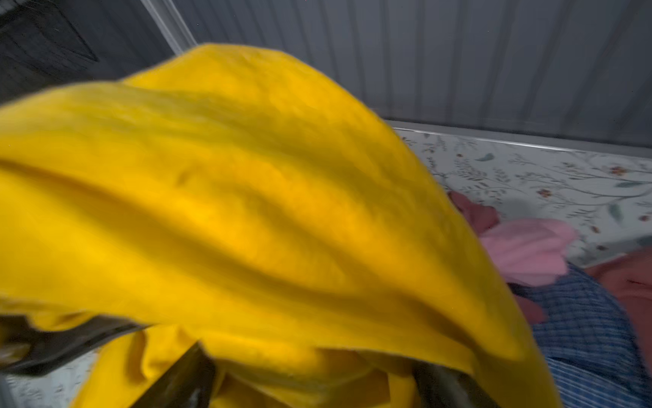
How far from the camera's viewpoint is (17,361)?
9.5 centimetres

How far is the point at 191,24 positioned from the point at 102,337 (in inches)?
29.78

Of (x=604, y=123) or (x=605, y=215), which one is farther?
(x=604, y=123)

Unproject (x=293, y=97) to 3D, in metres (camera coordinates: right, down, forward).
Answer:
(-0.011, -0.032, 0.082)

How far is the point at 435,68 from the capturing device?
0.441 meters

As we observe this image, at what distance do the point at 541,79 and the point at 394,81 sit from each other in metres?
0.220

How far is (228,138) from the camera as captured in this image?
0.062 m

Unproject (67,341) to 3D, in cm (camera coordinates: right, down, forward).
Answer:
(-10.2, 5.1, 9.6)

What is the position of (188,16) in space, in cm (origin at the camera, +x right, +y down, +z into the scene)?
(-33.7, -43.1, 61.6)

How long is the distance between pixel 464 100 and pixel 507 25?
4.59 inches

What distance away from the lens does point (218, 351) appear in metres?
0.070

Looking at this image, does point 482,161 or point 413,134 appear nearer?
point 482,161

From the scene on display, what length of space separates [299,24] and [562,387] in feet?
1.990

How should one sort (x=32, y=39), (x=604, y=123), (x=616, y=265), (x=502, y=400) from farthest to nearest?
1. (x=32, y=39)
2. (x=604, y=123)
3. (x=616, y=265)
4. (x=502, y=400)

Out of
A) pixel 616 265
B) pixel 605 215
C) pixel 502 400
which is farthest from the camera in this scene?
pixel 605 215

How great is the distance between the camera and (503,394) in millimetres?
77

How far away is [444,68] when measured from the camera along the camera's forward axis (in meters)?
0.435

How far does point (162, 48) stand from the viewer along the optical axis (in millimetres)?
647

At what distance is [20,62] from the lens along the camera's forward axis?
1.343 ft

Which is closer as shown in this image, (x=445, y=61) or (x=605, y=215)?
(x=605, y=215)

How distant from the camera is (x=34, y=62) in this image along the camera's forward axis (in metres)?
0.430

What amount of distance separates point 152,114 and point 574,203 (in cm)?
47.0

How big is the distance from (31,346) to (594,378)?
37.9 centimetres
